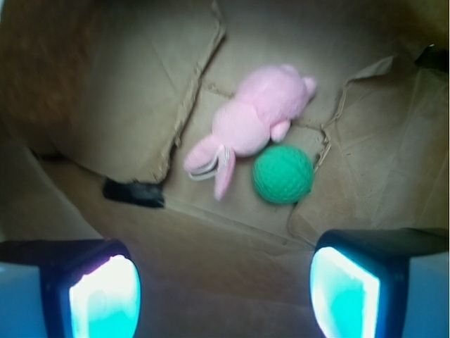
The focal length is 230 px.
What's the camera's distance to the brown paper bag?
Looks like 7.0 inches.
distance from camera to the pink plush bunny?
Depth: 5.4 inches.
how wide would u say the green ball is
1.5 inches, roughly.
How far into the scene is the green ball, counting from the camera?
I'd say 5.5 inches.
